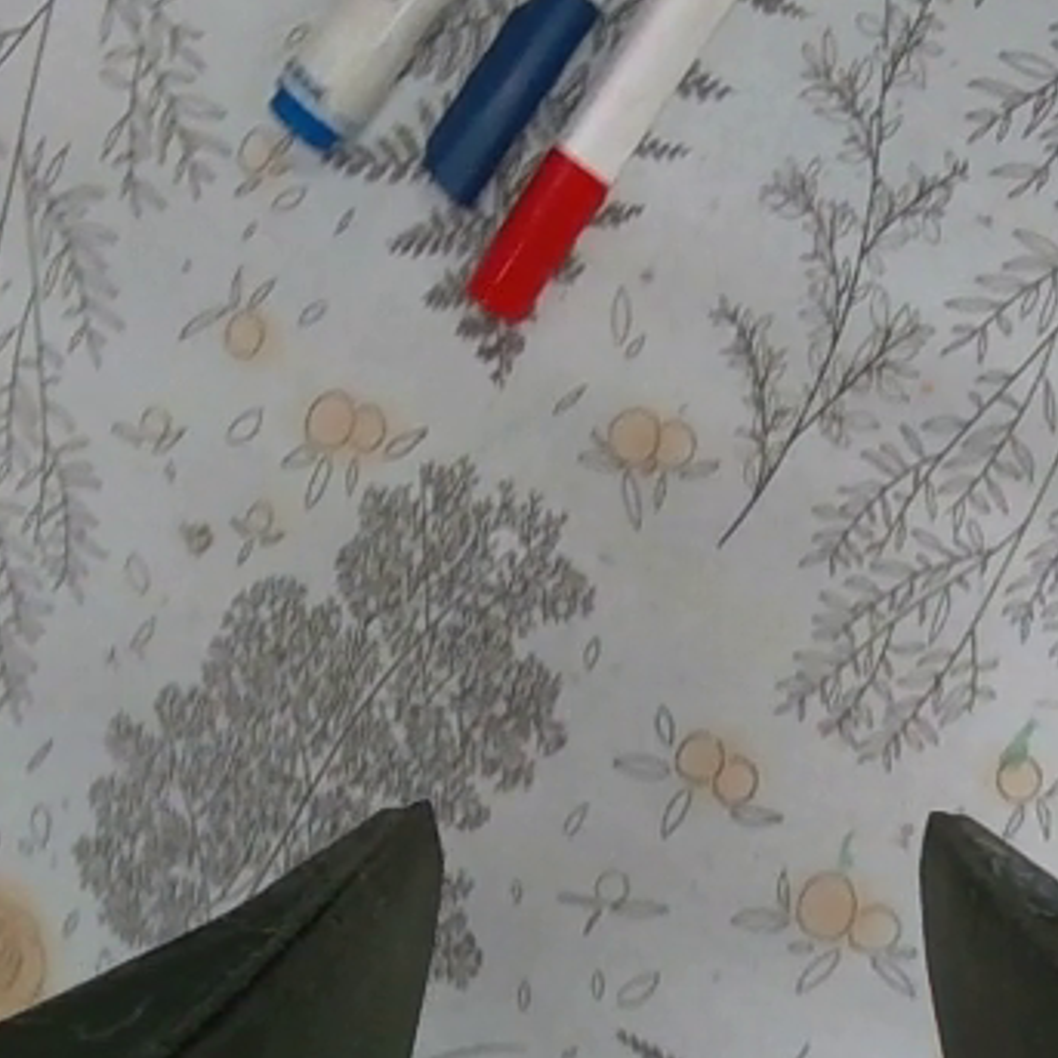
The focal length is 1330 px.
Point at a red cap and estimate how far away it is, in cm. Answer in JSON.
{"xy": [566, 192], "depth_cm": 23.1}
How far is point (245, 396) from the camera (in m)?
0.258
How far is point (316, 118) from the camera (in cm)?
23.3
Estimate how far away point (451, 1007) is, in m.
0.269
